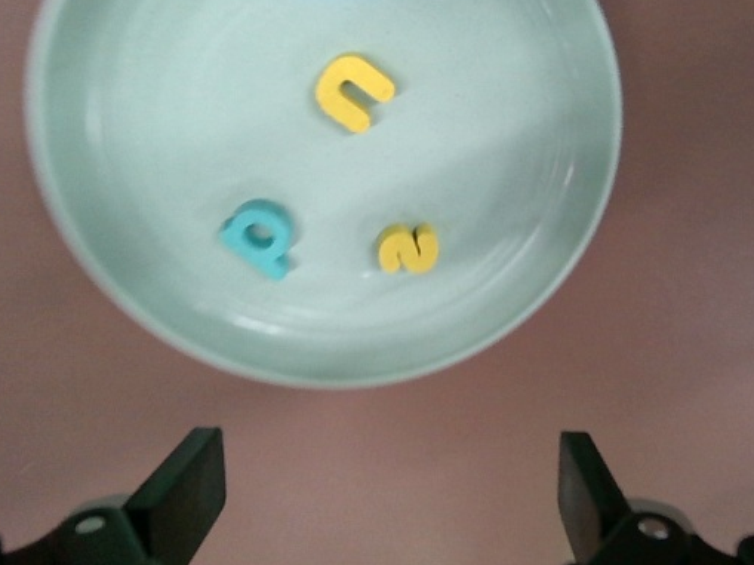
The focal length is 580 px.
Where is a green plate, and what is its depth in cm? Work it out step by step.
Pixel: (579, 42)
Opposite edges: (28, 132), (621, 132)
Size in pixels = 621 - 28 = 593 px
Physical size ≈ 19.7 cm
Distance from the camera = focal length * physical size / size in pixels = 580 * 19.7 / 593 = 19.3 cm
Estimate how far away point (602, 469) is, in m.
0.127
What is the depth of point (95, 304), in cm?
24.1
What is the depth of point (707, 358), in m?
0.309
